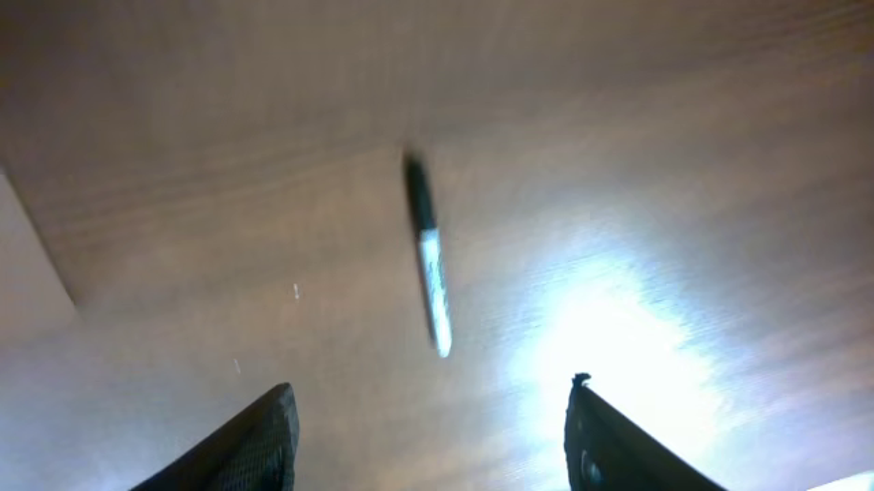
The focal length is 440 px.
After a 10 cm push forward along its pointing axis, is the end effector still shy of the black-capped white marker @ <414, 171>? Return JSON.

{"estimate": true}

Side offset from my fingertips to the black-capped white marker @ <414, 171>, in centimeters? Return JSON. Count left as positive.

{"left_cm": 1.4}

